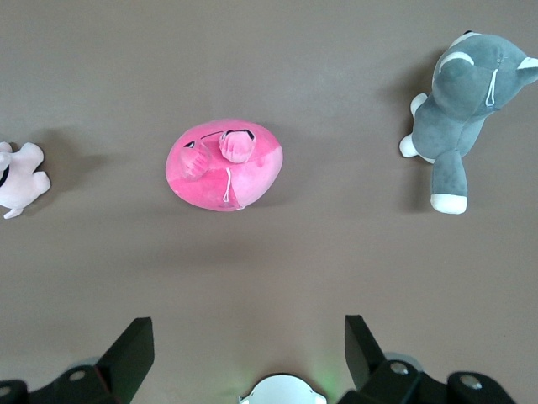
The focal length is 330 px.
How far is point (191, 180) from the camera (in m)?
0.466
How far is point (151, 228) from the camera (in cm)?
63.8
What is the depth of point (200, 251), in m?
0.646
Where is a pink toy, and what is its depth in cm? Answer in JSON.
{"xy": [224, 162], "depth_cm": 45.4}
